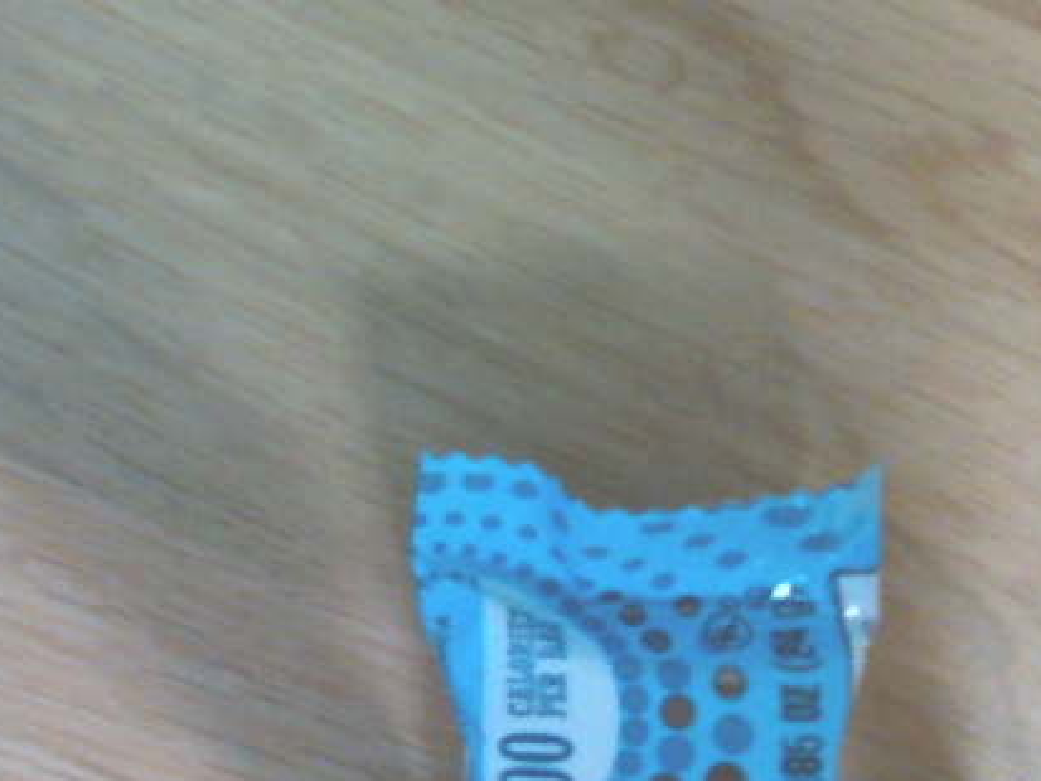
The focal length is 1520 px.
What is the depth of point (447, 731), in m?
0.141
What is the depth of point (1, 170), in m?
0.140
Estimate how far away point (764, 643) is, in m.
0.126
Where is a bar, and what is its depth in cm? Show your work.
Location: (651, 656)
Edge pixels: (426, 628), (870, 642)
Apparent size = √((870 - 426)² + (642 - 628)²) = 444 px
Physical size ≈ 3.7 cm
Distance = focal length · physical size / apparent size = 1520 · 3.7 / 444 = 12.7 cm
